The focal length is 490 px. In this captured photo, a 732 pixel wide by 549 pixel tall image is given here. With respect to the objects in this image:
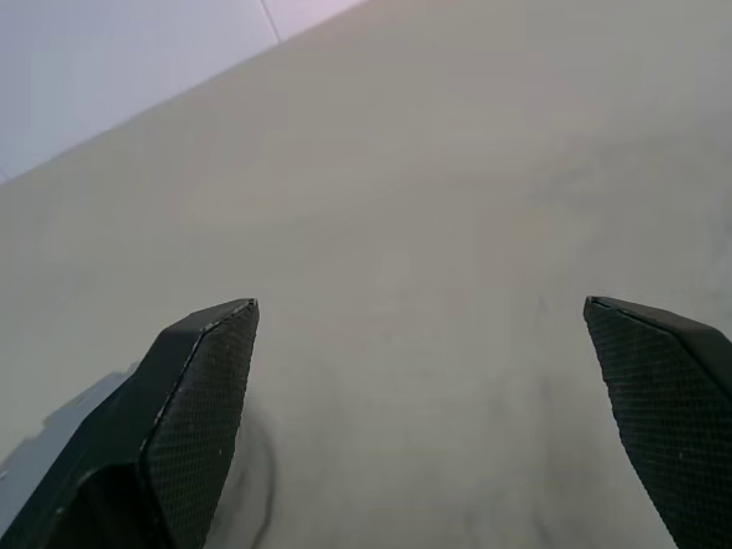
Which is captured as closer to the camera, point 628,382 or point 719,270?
point 628,382

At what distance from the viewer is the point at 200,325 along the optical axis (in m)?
0.079

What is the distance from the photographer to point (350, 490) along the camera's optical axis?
130 mm

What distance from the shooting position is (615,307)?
0.093m

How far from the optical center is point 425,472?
0.125 m

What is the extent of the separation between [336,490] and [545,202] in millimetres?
127

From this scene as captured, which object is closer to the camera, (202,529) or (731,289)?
(202,529)

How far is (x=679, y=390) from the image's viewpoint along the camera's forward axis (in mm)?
72

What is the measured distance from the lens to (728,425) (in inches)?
2.44

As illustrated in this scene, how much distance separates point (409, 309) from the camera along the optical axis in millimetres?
170

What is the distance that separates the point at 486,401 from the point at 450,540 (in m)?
0.035

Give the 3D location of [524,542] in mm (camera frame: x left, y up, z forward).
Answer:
(-34, -58, 104)

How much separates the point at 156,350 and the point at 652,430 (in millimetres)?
80

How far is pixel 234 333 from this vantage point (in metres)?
0.089

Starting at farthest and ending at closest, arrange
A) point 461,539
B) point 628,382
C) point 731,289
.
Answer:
point 731,289 > point 461,539 > point 628,382

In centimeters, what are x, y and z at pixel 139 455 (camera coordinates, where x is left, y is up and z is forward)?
(2.6, -2.1, 5.6)

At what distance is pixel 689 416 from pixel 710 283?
93mm

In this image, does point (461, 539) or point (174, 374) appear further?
point (461, 539)

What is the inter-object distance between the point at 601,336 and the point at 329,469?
0.267ft

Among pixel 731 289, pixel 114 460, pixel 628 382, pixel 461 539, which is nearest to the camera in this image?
pixel 114 460

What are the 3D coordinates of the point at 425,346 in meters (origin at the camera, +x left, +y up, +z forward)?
(-0.019, -0.023, 0.156)

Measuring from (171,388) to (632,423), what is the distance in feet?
0.250

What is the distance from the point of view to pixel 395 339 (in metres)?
0.162
